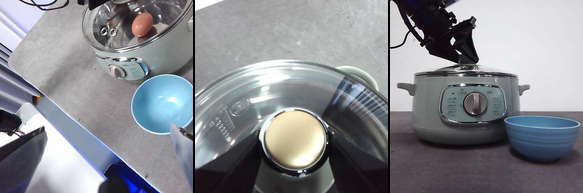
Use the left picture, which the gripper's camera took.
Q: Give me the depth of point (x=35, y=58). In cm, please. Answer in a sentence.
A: Point (x=35, y=58) is at a depth of 71.5 centimeters.
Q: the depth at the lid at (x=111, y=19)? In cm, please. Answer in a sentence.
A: In this image, the depth of the lid at (x=111, y=19) is roughly 44.0 centimeters.
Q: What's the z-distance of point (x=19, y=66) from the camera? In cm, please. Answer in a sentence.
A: Relative to the camera, point (x=19, y=66) sits at a depth of 74.9 centimeters.
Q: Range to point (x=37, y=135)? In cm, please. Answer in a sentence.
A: The estimated depth of point (x=37, y=135) from the camera is 11.6 centimeters.
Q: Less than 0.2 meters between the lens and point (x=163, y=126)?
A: No.
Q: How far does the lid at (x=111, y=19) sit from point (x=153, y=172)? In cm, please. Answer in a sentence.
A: The lid at (x=111, y=19) lies at a distance from point (x=153, y=172) of about 35.3 centimeters.
